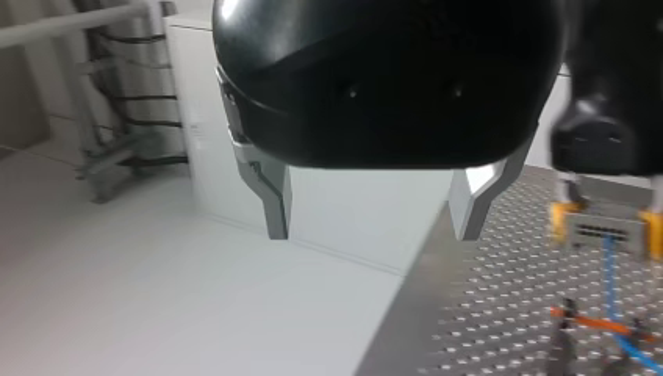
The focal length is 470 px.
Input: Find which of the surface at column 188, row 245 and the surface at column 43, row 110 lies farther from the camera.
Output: The surface at column 43, row 110, it's more distant.
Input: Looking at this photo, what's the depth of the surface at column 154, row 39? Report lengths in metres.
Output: Estimated at 1.76 m.
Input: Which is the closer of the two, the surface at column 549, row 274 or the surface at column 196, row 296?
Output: That's the surface at column 549, row 274.
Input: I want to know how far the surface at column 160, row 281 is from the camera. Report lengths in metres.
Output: About 1.52 m from the camera.
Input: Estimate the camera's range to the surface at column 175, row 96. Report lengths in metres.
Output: Approximately 1.87 m.
